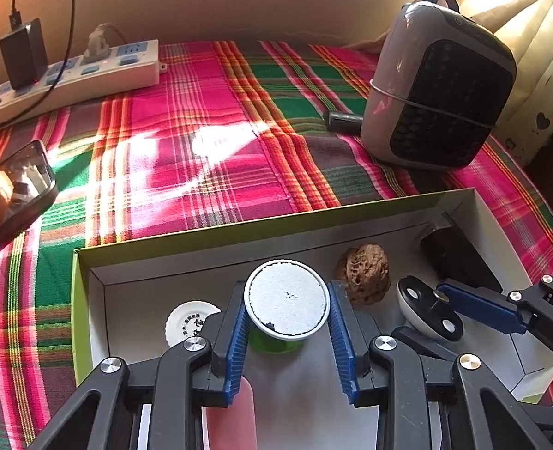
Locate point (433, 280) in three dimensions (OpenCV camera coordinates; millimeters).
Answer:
(98, 35, 156)

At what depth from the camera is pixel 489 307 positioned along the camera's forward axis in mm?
112

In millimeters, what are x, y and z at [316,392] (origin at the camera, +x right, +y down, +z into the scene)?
(18, 77, 113)

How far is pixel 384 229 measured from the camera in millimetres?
164

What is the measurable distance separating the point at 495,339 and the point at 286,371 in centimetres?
14.3

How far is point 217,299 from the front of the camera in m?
0.130

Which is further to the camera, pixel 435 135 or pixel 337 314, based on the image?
pixel 435 135

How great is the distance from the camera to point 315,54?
336mm

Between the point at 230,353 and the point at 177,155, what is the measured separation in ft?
0.477

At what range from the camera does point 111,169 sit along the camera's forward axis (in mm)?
166

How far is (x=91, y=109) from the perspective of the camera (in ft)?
0.657

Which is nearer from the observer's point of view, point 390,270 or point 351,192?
point 390,270

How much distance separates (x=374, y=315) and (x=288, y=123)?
16.3 centimetres

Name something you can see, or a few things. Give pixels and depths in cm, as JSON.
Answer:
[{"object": "heater", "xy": [441, 101], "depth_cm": 15.7}]

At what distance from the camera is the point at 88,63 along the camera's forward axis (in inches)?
8.15

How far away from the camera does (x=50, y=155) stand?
0.543 ft

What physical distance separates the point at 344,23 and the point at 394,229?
0.376 m
